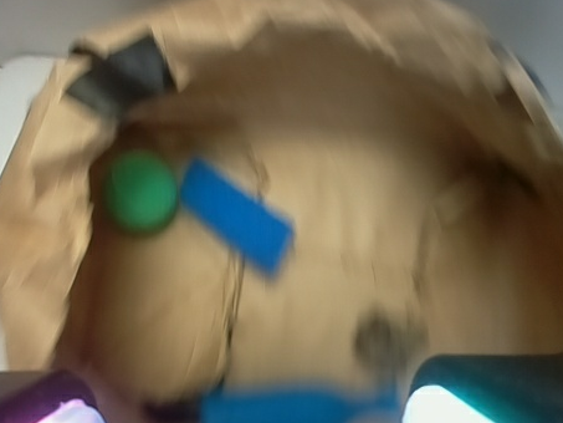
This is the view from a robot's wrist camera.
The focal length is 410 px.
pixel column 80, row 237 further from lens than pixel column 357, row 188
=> No.
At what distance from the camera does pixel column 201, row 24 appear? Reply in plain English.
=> 0.162 meters.
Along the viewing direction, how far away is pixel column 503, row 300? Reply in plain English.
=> That's 0.245 meters.
